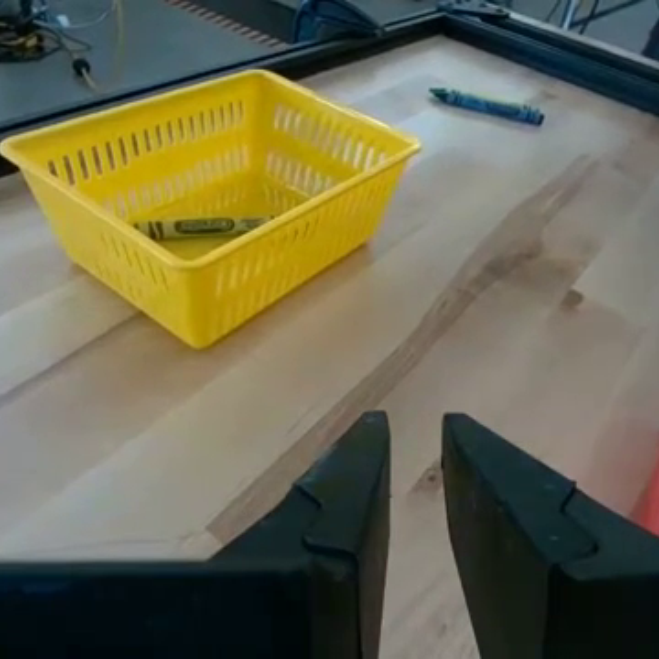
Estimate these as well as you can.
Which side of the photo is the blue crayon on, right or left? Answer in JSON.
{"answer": "right"}

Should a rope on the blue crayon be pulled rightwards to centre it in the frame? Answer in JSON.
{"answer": "no"}

